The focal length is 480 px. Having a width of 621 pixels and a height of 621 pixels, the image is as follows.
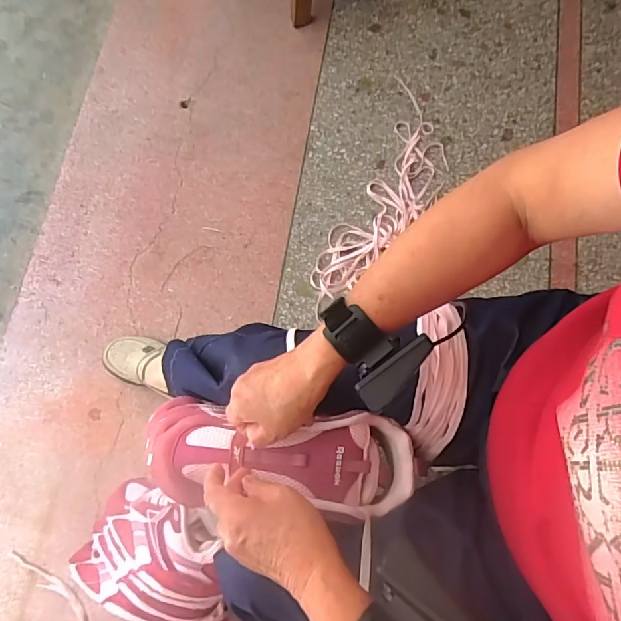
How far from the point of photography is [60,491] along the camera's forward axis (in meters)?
0.88

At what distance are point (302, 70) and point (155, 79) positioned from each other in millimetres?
358

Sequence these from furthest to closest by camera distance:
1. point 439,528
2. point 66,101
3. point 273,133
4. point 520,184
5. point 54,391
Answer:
point 66,101
point 273,133
point 54,391
point 439,528
point 520,184

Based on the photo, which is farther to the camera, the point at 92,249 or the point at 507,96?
the point at 507,96

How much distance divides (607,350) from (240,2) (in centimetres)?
133.1

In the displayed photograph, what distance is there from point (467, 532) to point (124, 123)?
1.12 meters

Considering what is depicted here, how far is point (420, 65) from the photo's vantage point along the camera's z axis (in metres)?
1.17

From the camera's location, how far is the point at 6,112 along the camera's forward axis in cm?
124.4

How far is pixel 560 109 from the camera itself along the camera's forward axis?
3.812 ft

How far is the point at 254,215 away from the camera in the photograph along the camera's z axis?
40.43 inches

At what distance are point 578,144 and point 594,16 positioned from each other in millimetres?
1354

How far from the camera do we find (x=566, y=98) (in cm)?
117.3

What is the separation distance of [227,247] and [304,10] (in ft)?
2.16

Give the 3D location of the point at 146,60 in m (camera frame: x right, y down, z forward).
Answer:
(-0.408, -0.623, 1.200)

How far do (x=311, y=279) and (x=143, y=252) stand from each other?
1.179ft

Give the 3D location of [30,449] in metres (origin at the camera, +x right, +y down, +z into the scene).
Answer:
(-0.521, 0.259, 0.897)

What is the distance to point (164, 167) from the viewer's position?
108.3 centimetres

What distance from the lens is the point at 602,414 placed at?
0.24 meters

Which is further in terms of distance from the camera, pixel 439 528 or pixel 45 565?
pixel 45 565

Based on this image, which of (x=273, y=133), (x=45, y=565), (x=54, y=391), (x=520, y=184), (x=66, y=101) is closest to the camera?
(x=520, y=184)

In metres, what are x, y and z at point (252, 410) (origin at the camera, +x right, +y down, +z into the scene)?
(-0.048, 0.082, 0.394)

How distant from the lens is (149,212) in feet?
3.44

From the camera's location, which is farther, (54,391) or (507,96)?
(507,96)
